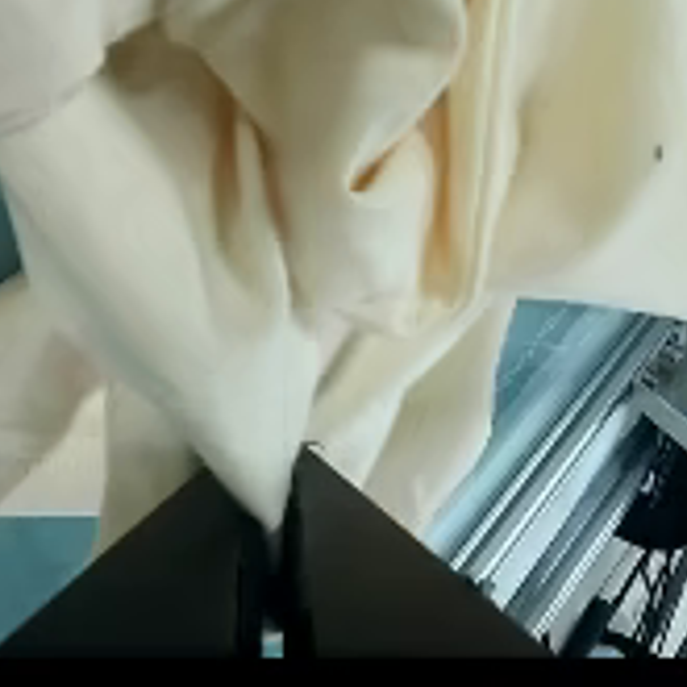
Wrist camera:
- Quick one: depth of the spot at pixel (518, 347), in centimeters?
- 37.8 centimeters.
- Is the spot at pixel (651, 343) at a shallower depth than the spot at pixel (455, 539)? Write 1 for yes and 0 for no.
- 0
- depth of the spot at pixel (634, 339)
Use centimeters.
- 47.6 centimeters.
